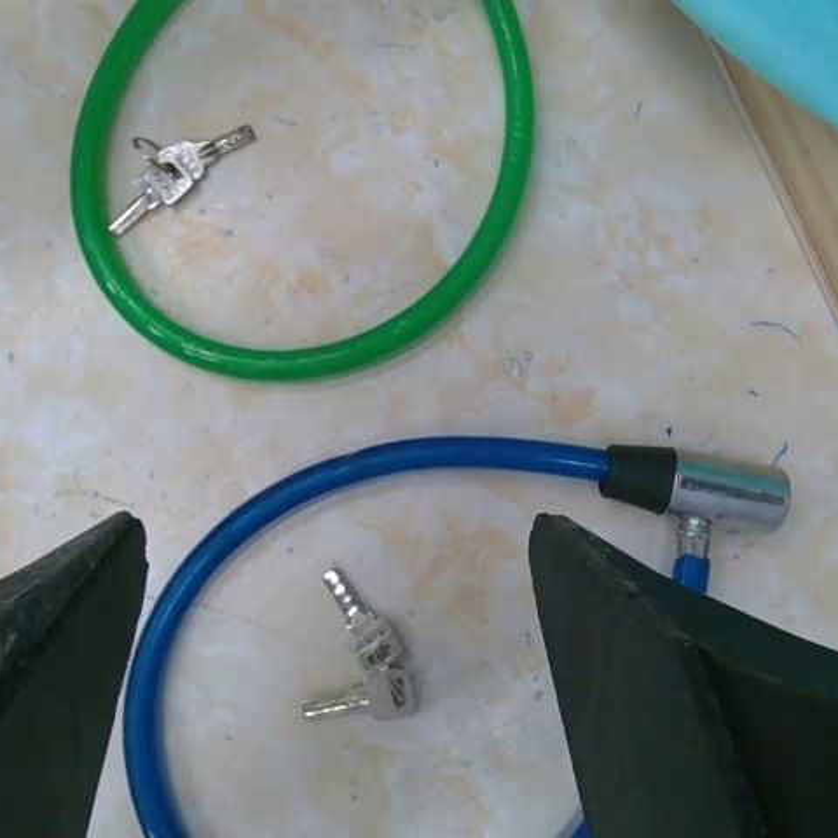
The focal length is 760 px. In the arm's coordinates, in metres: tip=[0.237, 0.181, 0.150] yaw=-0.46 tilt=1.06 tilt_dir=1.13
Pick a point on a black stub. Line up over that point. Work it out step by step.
Black stub: at (638, 484)
Where the gripper would land: (362, 549)
Offset right in the image: about 0.096 m
Offset up in the image: about 0.022 m
Image right, in the arm's axes = (cos(yaw), sin(yaw)) = (cos(-0.46), sin(-0.46)) = (0.896, -0.444)
Image up, in the arm's axes = (-sin(yaw), cos(yaw)) = (0.444, 0.896)
Move = offset right * image right + offset up * image up = 0.096 * (0.896, -0.444) + 0.022 * (0.444, 0.896) = (0.096, -0.023) m
Goal = tip + move = (0.237, 0.181) + (0.096, -0.023) = (0.333, 0.158) m
Length of the move = sqrt(0.096^2 + (-0.023)^2) = 0.099 m
Already lined up (within 0.02 m)? 0.099 >= 0.02, so no
